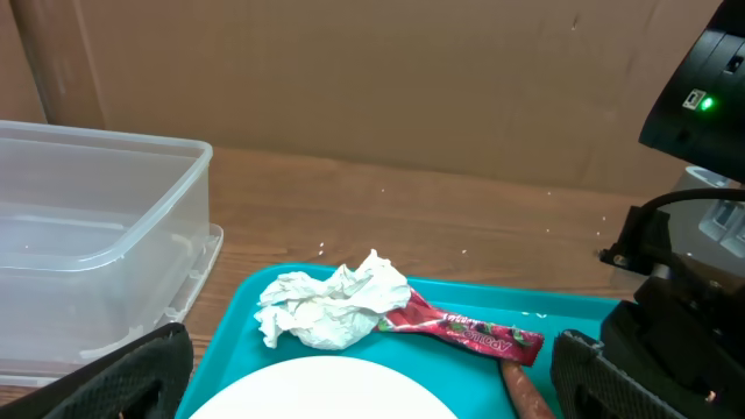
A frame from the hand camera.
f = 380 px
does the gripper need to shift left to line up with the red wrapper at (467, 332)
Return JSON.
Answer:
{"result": false}
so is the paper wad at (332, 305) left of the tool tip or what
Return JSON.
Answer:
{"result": true}
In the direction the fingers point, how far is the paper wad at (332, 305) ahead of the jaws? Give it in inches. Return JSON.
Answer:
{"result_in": 5.8}
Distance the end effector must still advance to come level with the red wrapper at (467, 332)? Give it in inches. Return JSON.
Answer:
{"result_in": 5.9}
